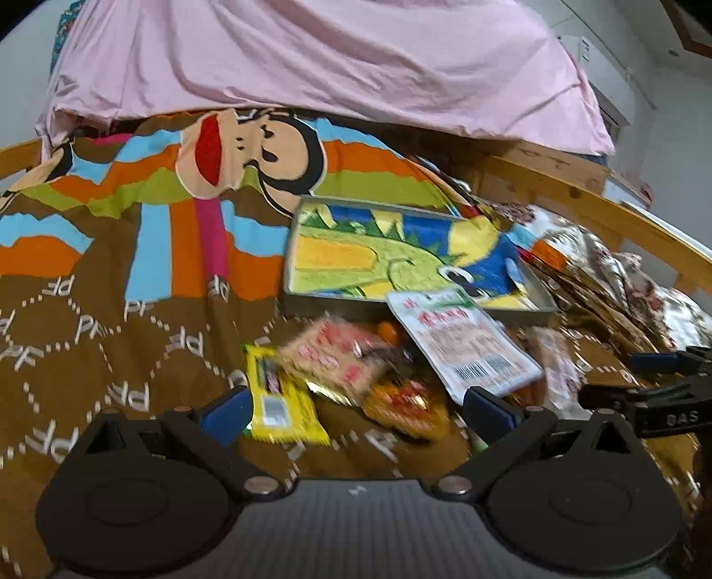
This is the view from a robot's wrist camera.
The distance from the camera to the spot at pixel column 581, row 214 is 22.2 inches.
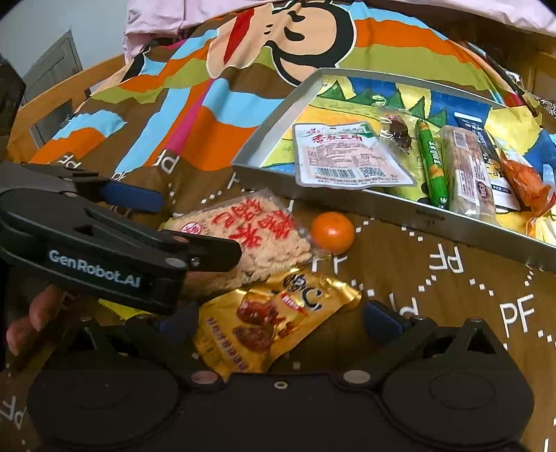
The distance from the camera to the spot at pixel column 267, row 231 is 7.4 inches.
